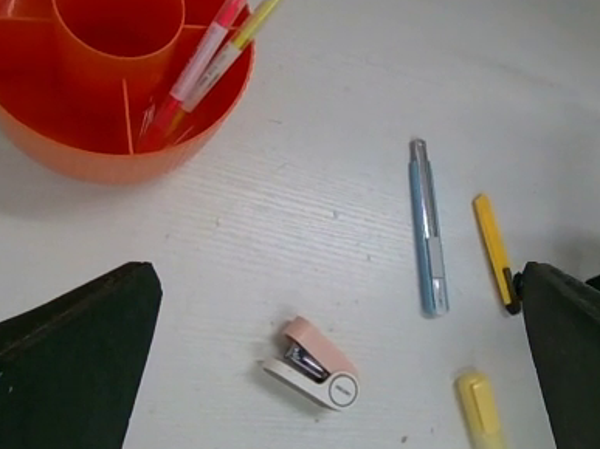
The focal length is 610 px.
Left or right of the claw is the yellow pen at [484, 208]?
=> For the yellow pen at [484, 208], it's right.
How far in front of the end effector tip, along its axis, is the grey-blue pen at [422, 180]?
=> 241 mm from the fingertips.
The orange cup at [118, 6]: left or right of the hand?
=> The orange cup at [118, 6]? left.
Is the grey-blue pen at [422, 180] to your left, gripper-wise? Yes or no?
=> no
